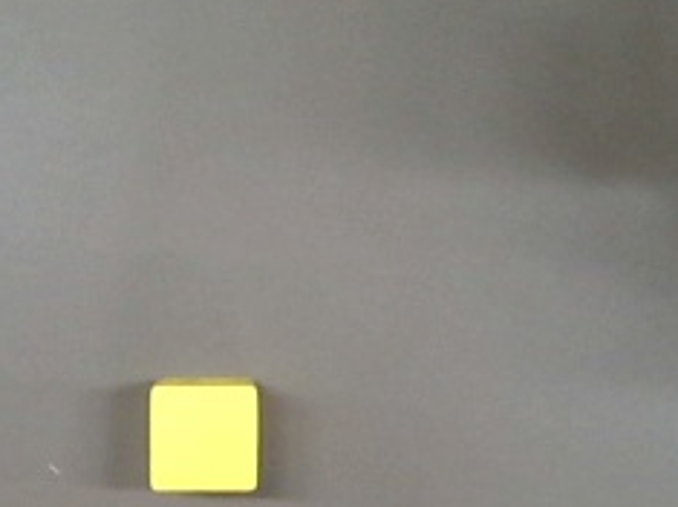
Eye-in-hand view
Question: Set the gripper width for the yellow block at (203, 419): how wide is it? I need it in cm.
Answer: About 4.9 cm across.

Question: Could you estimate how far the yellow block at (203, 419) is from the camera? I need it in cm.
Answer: Depth: 51.8 cm.

